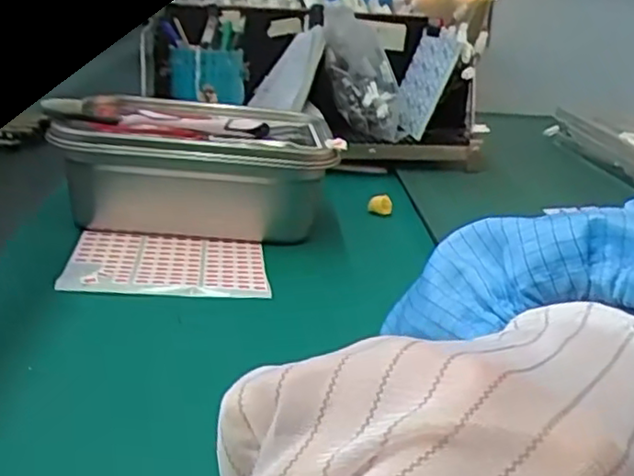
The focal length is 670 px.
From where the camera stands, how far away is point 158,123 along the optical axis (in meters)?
0.564

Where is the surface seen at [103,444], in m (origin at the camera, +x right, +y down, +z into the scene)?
(-0.154, 0.149, 0.486)

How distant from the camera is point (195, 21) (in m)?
0.877

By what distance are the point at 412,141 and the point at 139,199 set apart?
38.5 cm

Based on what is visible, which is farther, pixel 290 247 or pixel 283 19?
pixel 283 19

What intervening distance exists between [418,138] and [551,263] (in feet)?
2.069

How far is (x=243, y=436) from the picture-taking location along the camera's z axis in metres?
0.141

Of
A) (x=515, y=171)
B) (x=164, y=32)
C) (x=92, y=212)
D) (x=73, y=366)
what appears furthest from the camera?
(x=515, y=171)

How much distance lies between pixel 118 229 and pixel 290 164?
0.517 feet

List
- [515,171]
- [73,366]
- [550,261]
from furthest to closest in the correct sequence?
[515,171], [73,366], [550,261]

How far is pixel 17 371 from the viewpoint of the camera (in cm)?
48.1

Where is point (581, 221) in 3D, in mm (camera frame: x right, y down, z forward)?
(83, -5, 211)

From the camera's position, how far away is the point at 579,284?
0.207m

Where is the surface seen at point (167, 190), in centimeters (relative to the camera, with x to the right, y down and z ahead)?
(-12.3, -3.9, 55.5)

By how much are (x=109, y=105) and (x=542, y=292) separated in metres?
0.518

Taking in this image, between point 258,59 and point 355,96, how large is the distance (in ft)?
0.667

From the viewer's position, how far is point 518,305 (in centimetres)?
21.5

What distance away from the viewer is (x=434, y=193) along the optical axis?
858 millimetres

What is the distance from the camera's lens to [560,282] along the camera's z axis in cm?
20.9

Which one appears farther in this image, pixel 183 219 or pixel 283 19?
pixel 283 19

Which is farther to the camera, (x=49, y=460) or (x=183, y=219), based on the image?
(x=183, y=219)

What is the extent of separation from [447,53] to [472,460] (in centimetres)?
79.8

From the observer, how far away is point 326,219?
63.3cm
